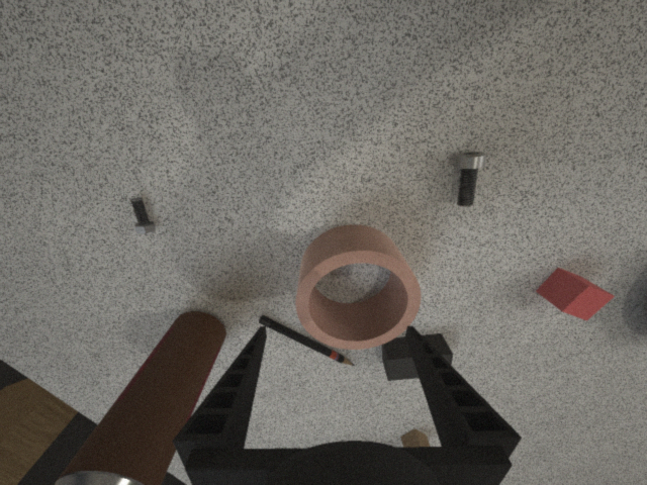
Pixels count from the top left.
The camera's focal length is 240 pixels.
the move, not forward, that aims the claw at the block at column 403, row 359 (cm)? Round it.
right: 7, down: 10
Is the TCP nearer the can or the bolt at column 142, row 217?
can
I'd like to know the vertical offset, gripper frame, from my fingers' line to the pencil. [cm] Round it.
down: 9
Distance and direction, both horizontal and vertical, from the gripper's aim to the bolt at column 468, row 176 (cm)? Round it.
right: 10, up: 8
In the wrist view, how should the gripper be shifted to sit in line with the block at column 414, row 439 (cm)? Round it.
right: 12, down: 28
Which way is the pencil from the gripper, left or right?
left
